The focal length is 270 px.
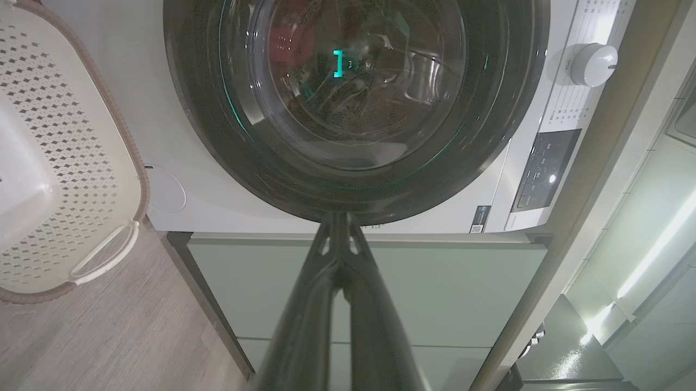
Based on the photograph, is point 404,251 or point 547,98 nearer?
point 547,98

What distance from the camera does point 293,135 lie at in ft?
1.45

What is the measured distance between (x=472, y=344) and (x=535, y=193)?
1.615ft

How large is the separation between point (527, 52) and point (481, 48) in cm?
5.4

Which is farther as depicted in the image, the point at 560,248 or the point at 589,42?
the point at 560,248

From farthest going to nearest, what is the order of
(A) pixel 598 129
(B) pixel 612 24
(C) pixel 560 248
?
(C) pixel 560 248 > (A) pixel 598 129 > (B) pixel 612 24

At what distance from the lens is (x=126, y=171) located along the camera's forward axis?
0.40m

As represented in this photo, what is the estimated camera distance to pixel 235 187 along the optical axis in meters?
0.49

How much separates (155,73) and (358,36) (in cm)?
30.5

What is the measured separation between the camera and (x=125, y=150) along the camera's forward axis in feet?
1.27

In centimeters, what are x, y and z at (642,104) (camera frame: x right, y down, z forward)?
(40.3, -11.3, 34.3)

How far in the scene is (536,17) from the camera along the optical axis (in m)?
0.30

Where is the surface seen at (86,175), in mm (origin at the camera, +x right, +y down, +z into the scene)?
(-399, -18, 396)

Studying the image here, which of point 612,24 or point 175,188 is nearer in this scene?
point 612,24

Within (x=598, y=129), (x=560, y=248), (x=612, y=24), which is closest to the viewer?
(x=612, y=24)

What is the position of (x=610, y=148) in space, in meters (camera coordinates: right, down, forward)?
(0.410, -0.060, 0.399)

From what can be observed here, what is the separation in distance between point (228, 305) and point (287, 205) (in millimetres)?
448

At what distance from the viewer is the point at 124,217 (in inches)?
15.59

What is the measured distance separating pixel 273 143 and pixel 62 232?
0.33m

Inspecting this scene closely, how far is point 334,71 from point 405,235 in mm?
330

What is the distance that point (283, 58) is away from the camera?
0.40m

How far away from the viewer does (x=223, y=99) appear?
37.6 centimetres

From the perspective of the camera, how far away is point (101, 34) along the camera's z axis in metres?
0.37
